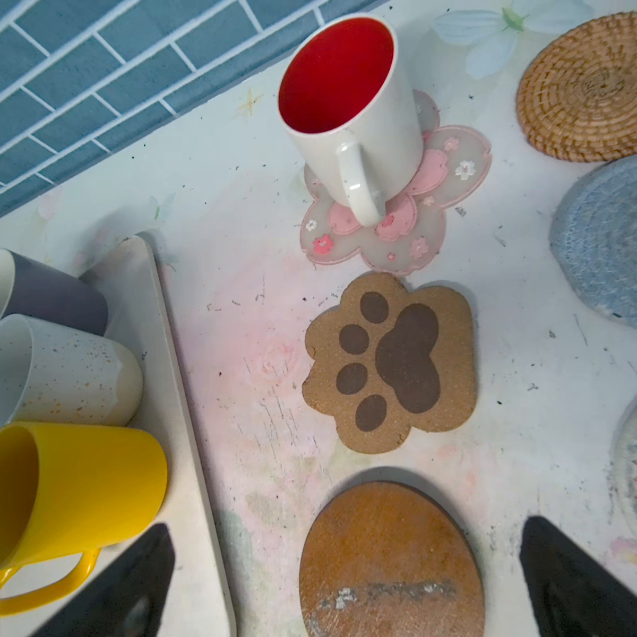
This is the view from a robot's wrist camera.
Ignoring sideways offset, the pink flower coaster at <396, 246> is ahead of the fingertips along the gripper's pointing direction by 8.2 in.
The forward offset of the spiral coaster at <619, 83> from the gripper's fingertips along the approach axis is 8.6 in.
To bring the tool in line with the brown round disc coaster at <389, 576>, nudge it right.
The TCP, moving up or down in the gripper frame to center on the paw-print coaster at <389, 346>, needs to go 1.3 in down.
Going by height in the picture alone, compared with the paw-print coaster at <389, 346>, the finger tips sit lower.
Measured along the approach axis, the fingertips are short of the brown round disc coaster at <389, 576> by 2.5 in.
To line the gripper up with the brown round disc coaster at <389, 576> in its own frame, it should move 1.1 in right and 4.9 in down.
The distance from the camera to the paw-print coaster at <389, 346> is 9.9 in.
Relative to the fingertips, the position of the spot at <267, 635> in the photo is lower.
